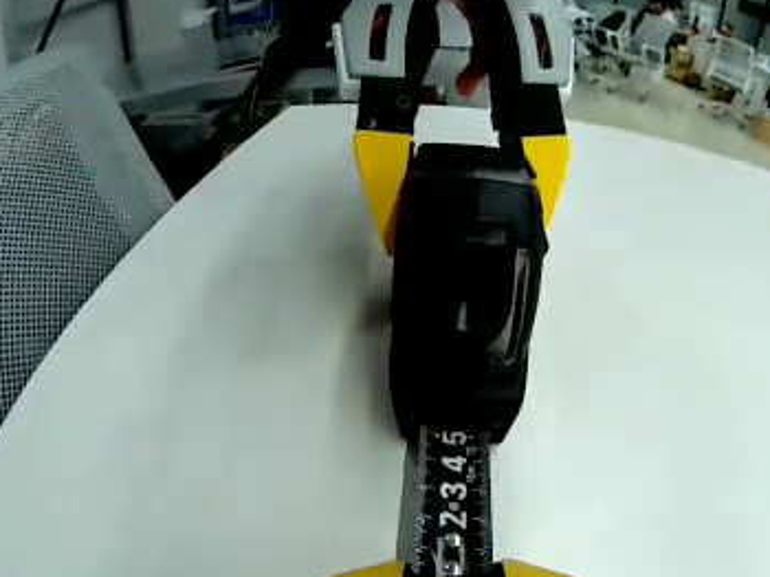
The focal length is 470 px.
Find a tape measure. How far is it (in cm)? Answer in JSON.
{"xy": [452, 553], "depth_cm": 12.0}
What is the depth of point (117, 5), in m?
1.15
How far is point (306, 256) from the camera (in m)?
0.24
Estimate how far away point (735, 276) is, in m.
0.27
